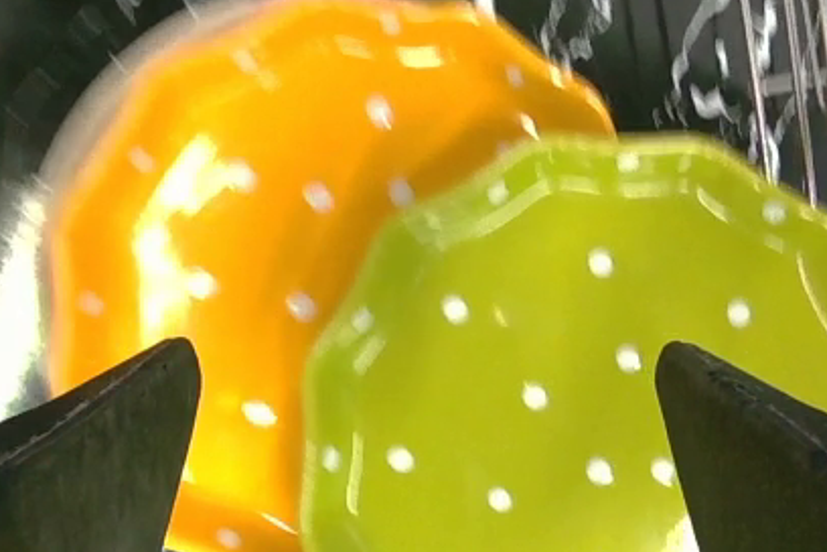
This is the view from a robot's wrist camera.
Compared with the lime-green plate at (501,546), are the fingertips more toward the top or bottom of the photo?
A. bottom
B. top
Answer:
B
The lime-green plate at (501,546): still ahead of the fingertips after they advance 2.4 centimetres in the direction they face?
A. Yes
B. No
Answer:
B
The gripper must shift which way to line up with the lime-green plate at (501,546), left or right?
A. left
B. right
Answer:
B
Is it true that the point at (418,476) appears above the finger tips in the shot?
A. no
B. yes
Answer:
A
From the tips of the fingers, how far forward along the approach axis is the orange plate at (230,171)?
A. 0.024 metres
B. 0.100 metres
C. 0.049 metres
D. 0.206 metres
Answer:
B
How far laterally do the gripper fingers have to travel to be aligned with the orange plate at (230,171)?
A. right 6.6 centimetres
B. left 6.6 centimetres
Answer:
B
